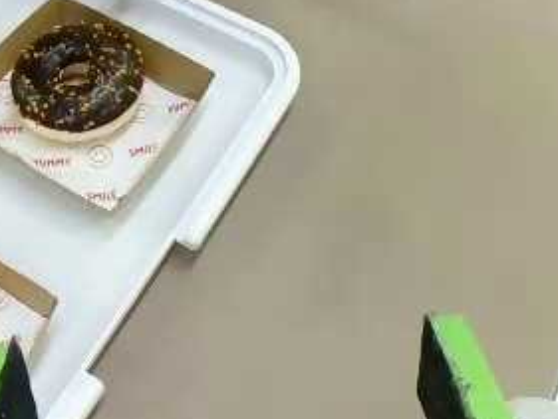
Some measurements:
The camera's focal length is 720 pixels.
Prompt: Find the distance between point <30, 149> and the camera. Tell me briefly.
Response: Point <30, 149> is at a depth of 18.5 in.

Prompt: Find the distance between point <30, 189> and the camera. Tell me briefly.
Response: Point <30, 189> is at a depth of 18.1 in.

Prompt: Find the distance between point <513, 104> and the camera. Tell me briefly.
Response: Point <513, 104> is at a depth of 22.1 in.

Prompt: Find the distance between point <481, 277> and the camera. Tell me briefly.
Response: Point <481, 277> is at a depth of 19.2 in.

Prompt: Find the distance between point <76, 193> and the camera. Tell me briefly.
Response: Point <76, 193> is at a depth of 18.2 in.

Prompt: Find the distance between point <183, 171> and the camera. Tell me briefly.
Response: Point <183, 171> is at a depth of 19.0 in.

